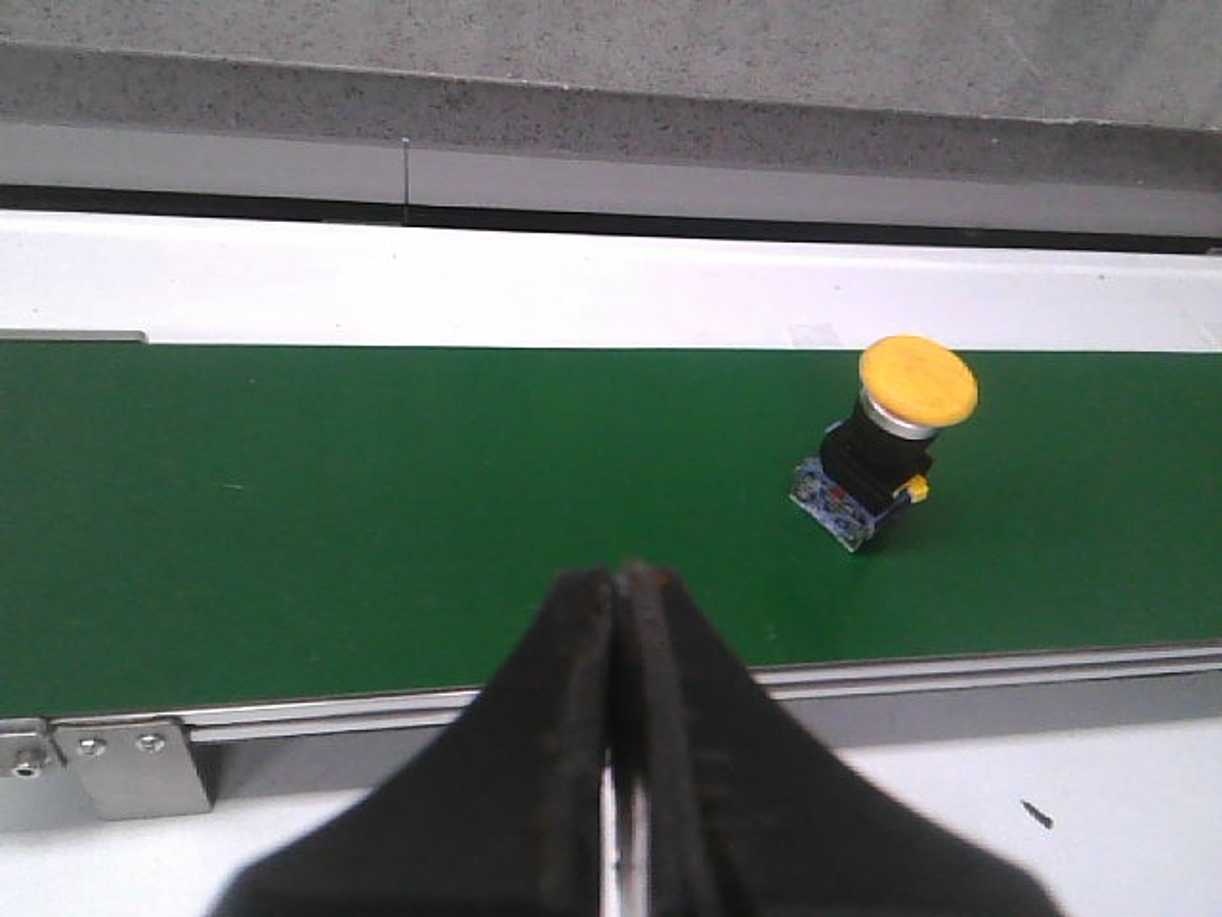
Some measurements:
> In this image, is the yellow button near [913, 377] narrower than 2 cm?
no
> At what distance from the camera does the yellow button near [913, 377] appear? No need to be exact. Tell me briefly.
30 cm, roughly.
